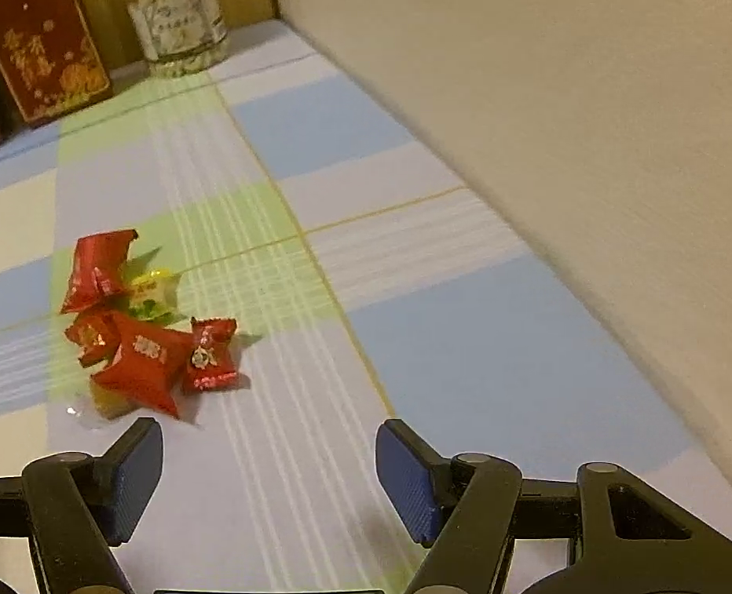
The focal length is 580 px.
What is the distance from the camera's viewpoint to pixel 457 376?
28.2 centimetres

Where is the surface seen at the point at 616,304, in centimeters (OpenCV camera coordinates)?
(12.9, 0.4, 28.2)

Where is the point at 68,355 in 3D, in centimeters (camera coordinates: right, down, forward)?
(-17.6, 3.6, 31.7)

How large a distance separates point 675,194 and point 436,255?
155 millimetres

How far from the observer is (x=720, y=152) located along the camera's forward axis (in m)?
0.18

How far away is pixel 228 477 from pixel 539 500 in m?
0.20

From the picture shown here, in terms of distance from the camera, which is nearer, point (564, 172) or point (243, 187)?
point (564, 172)

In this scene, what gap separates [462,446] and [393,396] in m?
0.04

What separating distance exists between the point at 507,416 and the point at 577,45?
17.1 cm

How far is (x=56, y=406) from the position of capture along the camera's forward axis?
288 millimetres

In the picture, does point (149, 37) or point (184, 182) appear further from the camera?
point (149, 37)

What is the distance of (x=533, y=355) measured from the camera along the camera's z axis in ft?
0.94

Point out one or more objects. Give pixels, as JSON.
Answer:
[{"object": "clear-wrapped tan sweet", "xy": [104, 402]}]

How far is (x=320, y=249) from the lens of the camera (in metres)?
0.36

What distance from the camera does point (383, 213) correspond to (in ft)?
1.24

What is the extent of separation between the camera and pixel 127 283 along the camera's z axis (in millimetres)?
353

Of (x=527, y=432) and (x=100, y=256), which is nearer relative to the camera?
(x=527, y=432)

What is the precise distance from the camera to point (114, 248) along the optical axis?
34.5cm
